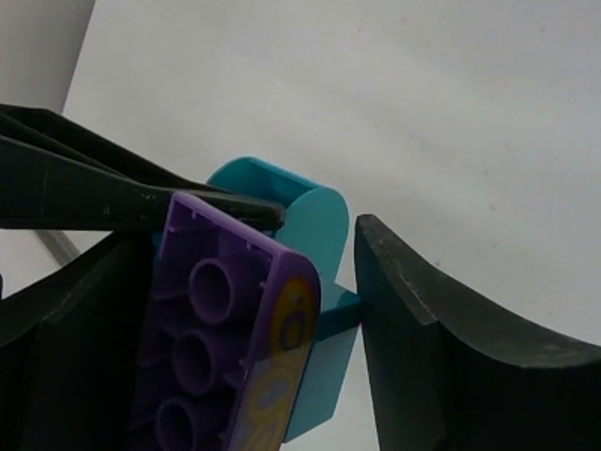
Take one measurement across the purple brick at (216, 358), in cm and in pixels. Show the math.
Real size ≈ 3.4 cm
Endpoints: (141, 344), (303, 375)
Size in the image = sqrt((303 - 141)^2 + (375 - 344)^2) = 165 px
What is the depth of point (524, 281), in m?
0.322
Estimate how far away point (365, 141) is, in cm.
39.6
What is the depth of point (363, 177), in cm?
39.5
